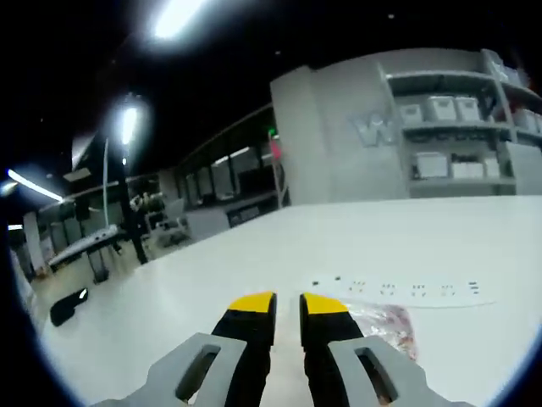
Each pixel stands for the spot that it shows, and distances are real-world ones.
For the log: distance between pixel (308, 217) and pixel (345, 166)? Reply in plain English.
They're about 172.2 cm apart.

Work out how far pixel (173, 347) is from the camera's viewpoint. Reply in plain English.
Maybe 14.0 cm.

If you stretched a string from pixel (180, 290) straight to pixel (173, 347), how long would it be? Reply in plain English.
The distance is about 15.3 cm.

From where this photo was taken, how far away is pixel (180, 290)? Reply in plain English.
About 28.0 cm.

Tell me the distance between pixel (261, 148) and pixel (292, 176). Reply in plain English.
They're about 108.6 cm apart.

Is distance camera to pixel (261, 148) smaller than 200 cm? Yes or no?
no

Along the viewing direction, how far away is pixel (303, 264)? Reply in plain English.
32.6 cm, roughly.

